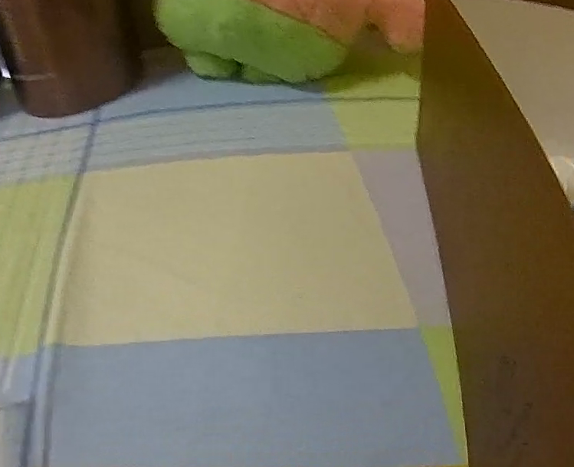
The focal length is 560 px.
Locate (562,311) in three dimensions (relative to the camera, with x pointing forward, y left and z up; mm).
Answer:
(126, -66, -15)

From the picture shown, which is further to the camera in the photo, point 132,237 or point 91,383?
point 132,237

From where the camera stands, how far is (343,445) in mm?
208

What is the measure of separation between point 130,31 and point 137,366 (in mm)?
304

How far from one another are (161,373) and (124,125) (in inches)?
8.94

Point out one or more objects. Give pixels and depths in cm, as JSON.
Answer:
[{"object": "brown metal canister", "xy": [60, 1], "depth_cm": 37.8}, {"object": "brown open box", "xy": [528, 293], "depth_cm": 15.1}]

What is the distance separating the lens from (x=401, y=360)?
240 mm

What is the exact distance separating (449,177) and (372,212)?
6.2 cm

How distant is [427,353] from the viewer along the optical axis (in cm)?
24.2

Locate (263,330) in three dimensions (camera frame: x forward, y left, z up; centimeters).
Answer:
(25.4, 1.1, -4.3)

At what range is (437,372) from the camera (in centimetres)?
23.4

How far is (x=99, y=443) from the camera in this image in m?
0.209

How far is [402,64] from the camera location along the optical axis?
1.521 ft

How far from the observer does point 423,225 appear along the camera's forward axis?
0.308 meters

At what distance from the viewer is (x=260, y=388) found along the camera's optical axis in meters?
0.230

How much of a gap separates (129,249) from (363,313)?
12.8 cm

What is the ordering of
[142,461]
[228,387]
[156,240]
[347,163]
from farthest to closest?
[347,163]
[156,240]
[228,387]
[142,461]

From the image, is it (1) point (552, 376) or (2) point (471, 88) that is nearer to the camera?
(1) point (552, 376)
